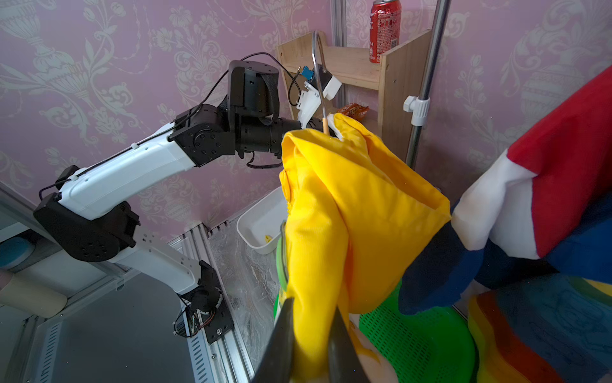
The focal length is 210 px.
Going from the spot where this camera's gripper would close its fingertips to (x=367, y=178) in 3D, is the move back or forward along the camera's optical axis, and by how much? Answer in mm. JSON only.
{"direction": "forward", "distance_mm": 18}

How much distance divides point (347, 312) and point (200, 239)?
0.84 m

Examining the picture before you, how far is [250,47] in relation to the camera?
25.57 inches

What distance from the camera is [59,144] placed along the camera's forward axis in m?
0.52

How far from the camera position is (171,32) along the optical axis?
535mm

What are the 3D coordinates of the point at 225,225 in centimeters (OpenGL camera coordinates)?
(-32.4, -14.0, -86.2)

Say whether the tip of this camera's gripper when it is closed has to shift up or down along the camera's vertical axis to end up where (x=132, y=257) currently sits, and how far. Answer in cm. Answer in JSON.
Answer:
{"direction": "down", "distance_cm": 7.2}

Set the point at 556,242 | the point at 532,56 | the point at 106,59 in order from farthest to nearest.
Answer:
1. the point at 106,59
2. the point at 532,56
3. the point at 556,242

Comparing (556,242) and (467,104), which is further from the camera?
(467,104)

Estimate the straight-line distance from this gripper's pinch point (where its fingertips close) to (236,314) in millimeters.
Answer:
622

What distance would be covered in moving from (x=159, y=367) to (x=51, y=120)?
2.021ft

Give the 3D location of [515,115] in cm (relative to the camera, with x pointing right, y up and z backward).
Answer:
(46.7, 15.1, -47.7)

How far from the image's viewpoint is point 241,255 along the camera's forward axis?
28.95 inches

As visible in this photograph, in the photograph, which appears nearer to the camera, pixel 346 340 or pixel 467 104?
pixel 346 340

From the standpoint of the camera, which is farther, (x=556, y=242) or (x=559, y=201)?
(x=556, y=242)

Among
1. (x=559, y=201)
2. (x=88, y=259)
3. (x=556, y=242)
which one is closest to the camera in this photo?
(x=559, y=201)

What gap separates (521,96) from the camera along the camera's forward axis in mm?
456

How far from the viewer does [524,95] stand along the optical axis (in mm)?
450

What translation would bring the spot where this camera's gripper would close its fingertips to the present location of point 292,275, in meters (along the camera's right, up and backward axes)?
(-0.006, 0.019, 0.012)

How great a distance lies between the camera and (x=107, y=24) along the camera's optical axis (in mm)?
471

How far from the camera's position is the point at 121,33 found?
1.608 ft

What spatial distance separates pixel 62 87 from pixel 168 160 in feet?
1.35

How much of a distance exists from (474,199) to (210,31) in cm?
69.0

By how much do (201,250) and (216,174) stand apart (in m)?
0.26

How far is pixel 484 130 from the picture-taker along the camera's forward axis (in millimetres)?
543

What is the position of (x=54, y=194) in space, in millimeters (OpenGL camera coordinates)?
(-352, -9, -298)

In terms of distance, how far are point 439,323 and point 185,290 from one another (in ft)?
1.90
